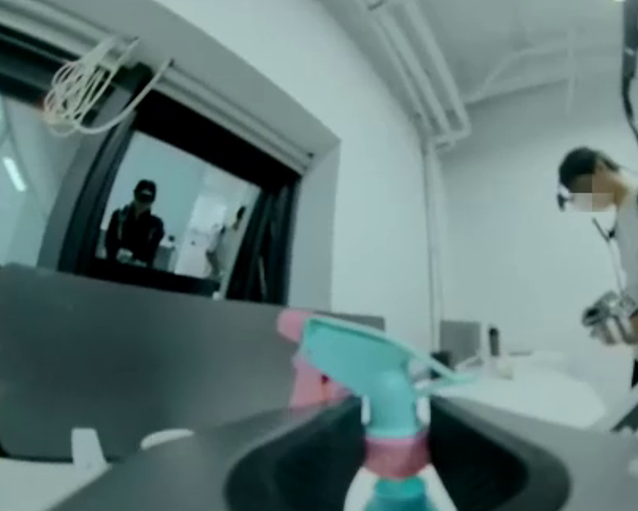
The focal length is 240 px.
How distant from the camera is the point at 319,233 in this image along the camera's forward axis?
94.0cm

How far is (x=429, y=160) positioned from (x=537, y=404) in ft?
6.65

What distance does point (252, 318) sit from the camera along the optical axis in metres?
0.41

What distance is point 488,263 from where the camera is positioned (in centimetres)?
157.4

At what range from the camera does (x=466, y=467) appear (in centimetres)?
5.7

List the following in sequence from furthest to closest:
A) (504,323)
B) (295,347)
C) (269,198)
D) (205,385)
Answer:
(504,323) > (269,198) > (295,347) > (205,385)

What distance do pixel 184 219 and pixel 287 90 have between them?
154.04 inches

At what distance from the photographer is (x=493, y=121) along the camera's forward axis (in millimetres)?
1813

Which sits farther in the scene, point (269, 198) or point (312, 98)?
point (269, 198)

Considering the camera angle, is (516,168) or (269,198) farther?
(516,168)

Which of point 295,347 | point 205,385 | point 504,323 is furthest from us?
point 504,323

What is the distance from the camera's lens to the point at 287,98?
84.1 centimetres

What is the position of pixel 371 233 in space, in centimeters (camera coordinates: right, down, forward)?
(23.4, -10.4, 107.5)

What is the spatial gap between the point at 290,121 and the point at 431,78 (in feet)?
5.56

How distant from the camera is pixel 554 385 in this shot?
441mm

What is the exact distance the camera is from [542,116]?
1.44 meters

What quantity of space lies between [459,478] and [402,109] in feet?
7.44

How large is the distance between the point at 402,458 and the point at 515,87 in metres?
3.02

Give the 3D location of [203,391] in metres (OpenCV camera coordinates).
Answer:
(-0.188, 0.199, 0.336)

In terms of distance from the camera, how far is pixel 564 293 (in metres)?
1.09

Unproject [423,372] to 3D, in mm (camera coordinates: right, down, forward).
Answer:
(570, 679, 1167)

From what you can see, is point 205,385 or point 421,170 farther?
point 421,170

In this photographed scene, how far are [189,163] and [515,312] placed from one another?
512.5cm
